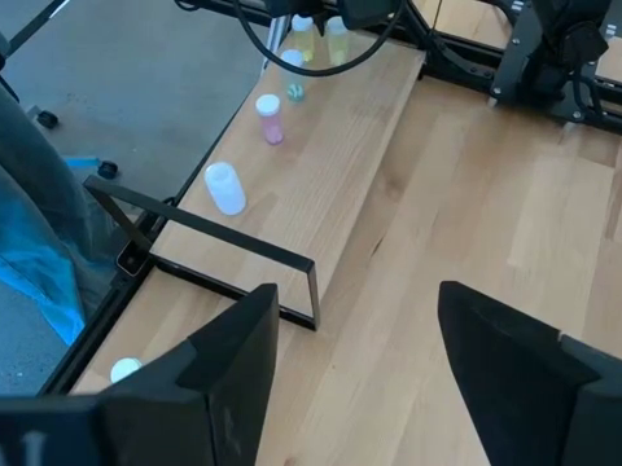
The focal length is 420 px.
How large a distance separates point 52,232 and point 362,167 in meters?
0.87

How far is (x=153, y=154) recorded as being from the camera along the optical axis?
1660 mm

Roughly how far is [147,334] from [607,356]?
47.6 cm

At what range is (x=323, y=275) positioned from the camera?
17.33 inches

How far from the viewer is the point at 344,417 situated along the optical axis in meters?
0.42

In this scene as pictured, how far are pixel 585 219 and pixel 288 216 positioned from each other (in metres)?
0.36

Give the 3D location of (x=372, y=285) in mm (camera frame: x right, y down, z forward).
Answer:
(71, 60, 480)

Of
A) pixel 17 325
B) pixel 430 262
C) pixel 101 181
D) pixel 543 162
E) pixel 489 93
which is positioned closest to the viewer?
pixel 101 181

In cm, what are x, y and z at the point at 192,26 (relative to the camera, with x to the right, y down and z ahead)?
(-56.7, -99.0, 199.4)

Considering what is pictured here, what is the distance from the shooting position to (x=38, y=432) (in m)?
0.04

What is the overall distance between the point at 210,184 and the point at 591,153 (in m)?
0.49

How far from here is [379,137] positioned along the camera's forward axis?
51.5cm

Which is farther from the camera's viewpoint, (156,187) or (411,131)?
(156,187)

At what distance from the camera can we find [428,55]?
0.59 m

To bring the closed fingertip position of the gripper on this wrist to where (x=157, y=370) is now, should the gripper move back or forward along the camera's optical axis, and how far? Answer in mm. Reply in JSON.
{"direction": "back", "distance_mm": 46}

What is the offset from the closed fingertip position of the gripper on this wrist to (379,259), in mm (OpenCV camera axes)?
(67, 14, 384)

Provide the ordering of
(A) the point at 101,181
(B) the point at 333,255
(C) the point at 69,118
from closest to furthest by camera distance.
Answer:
(A) the point at 101,181 < (B) the point at 333,255 < (C) the point at 69,118

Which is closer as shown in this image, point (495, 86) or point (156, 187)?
point (495, 86)

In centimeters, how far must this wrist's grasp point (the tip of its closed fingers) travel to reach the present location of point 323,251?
34.2

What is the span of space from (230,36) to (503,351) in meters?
2.13

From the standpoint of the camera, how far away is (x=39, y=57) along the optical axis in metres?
1.96

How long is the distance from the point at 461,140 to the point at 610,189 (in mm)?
197

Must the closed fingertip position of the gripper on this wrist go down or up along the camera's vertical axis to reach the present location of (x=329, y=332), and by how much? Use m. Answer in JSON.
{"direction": "down", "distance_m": 0.091}

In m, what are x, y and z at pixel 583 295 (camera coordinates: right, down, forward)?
(0.308, 0.071, 0.458)

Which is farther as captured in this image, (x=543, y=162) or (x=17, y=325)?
(x=17, y=325)

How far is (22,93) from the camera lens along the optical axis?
1.85 metres

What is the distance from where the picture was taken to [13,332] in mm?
1379
